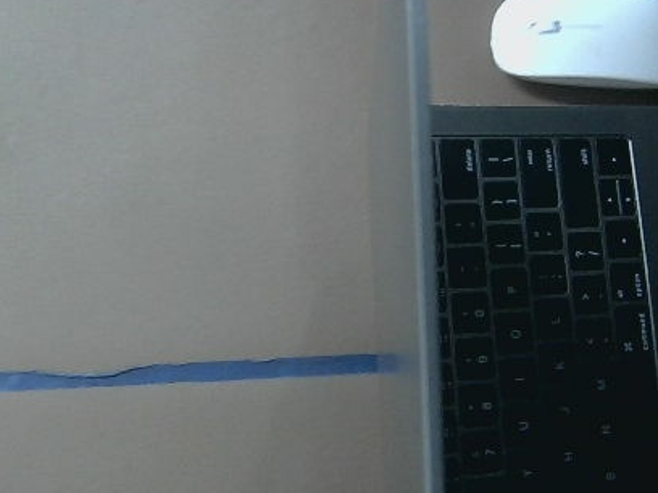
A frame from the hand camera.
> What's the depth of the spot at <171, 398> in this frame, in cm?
37.1 centimetres.
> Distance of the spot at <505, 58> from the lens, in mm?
403 millimetres.
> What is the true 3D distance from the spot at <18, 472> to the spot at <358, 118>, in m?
0.244 metres.
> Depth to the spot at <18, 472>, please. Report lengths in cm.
36.4 centimetres.
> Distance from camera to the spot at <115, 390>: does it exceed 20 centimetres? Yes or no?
Yes.
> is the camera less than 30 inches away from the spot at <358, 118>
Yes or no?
Yes.
